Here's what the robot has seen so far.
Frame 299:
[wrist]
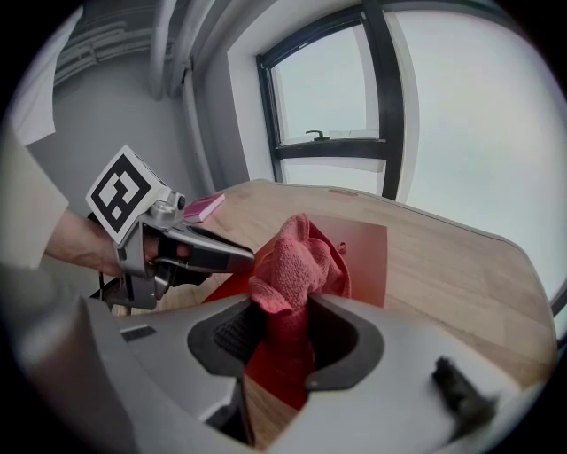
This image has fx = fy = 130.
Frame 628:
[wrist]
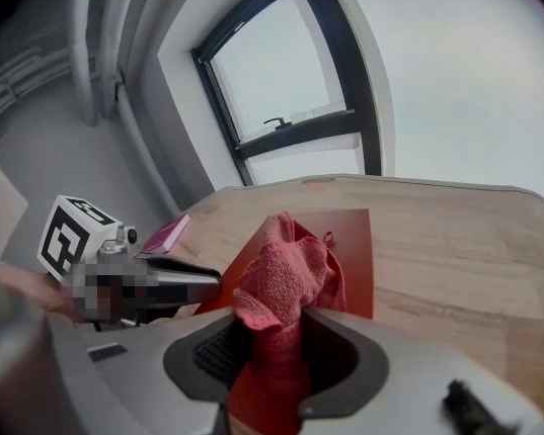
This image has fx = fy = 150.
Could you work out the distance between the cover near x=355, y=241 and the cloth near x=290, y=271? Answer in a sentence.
Measured point to point, the cover near x=355, y=241 and the cloth near x=290, y=271 are 10.9 cm apart.
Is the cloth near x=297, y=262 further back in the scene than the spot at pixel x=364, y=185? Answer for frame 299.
no
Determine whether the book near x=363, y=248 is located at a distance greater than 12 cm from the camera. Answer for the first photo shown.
yes
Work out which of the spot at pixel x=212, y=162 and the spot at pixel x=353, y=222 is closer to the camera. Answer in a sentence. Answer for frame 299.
For the spot at pixel x=212, y=162 versus the spot at pixel x=353, y=222, closer to the camera is the spot at pixel x=353, y=222.
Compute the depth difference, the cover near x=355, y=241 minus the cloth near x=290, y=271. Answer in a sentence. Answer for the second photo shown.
Depth-wise, the cover near x=355, y=241 exceeds the cloth near x=290, y=271 by 7.1 cm.
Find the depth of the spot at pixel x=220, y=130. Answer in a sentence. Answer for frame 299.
From where the picture was taken, the spot at pixel x=220, y=130 is about 106.2 cm away.
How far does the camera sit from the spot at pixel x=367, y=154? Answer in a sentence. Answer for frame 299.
Looking through the camera, the spot at pixel x=367, y=154 is about 60.5 cm away.
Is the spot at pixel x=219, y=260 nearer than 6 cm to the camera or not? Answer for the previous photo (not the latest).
no
